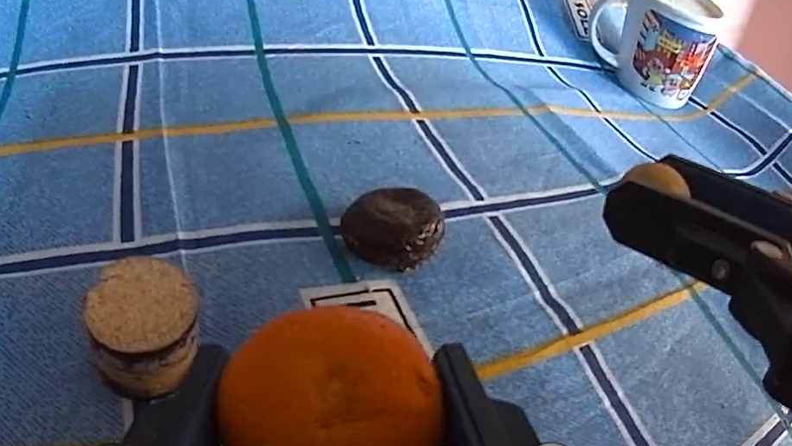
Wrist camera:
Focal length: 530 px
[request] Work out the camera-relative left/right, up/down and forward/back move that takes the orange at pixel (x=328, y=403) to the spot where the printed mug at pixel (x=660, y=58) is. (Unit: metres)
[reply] right: 0.274 metres, then up: 0.168 metres, then forward: 0.272 metres
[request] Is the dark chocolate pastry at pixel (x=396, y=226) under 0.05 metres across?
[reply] yep
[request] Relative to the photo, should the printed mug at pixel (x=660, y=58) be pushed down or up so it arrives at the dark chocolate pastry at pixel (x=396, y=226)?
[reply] down
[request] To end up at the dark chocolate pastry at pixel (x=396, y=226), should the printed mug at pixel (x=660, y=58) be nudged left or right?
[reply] left
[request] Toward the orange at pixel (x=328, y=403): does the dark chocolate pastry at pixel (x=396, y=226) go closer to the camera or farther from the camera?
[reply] closer
